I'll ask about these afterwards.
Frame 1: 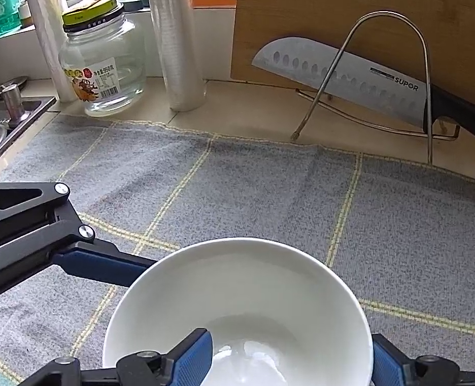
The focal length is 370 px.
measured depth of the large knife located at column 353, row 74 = 333 mm
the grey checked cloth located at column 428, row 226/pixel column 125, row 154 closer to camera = the grey checked cloth located at column 428, row 226
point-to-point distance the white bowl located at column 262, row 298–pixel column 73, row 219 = 95 mm
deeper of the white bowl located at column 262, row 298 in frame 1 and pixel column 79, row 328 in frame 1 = pixel column 79, row 328 in frame 1
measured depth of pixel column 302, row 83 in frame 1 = 368 mm
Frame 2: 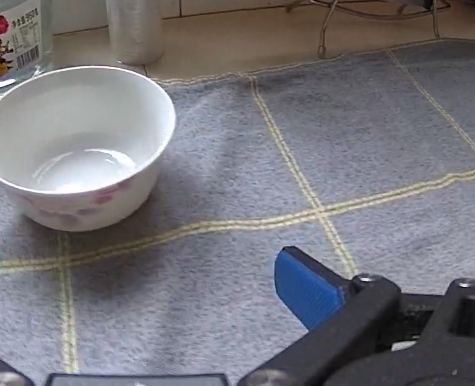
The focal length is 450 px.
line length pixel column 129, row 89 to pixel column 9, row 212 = 104 mm
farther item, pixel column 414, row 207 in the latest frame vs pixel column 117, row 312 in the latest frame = pixel column 414, row 207 in the latest frame
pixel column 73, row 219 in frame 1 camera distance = 165 mm
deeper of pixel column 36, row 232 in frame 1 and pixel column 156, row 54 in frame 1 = pixel column 156, row 54 in frame 1
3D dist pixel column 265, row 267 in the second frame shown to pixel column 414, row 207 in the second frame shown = 109 mm
